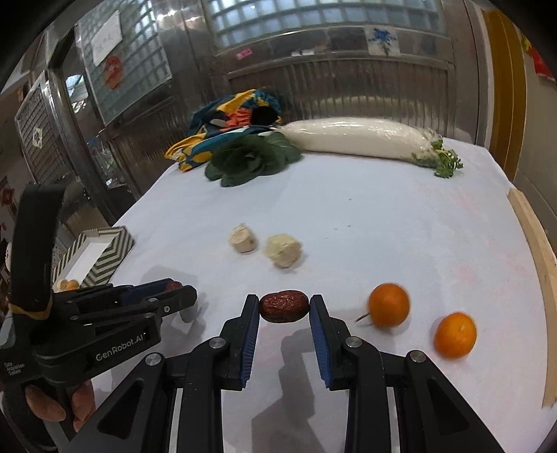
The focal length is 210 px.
Which is more close to camera, point (395, 150) or point (147, 207)?

Point (395, 150)

Which is more close to camera, point (136, 119) or point (263, 300)?

Point (263, 300)

Which is more close to camera, point (344, 207) or point (297, 395)?

Point (297, 395)

Measure the straight-line distance from point (297, 395) to point (136, 119). Answer in millimetres. No need to be exact.

1076 millimeters

From this vantage point, how far off is point (327, 370) (millimetres)? No need to be exact.

70 millimeters

Find the distance between point (344, 207) and point (263, 300). Answer in millimetres. No need to be exact.

172 millimeters

